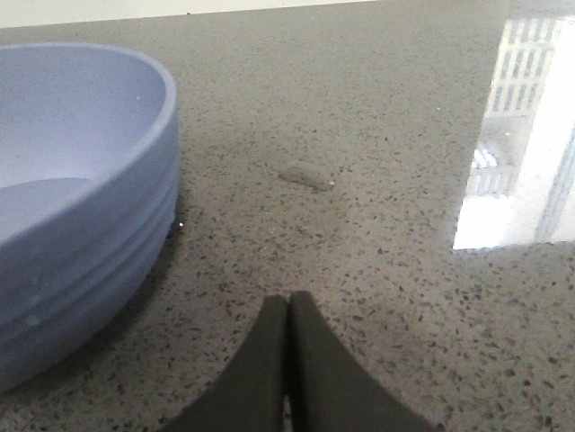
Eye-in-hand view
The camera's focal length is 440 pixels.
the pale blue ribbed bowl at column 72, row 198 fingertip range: 0.062m
